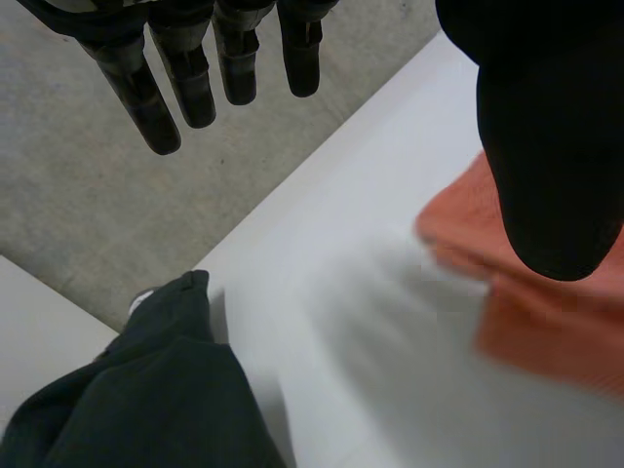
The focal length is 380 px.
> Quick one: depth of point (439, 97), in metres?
0.454
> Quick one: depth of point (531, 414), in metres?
0.152
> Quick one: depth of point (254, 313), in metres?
0.381
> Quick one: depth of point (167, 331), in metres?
0.330
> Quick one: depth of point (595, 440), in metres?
0.133
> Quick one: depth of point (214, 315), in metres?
0.456
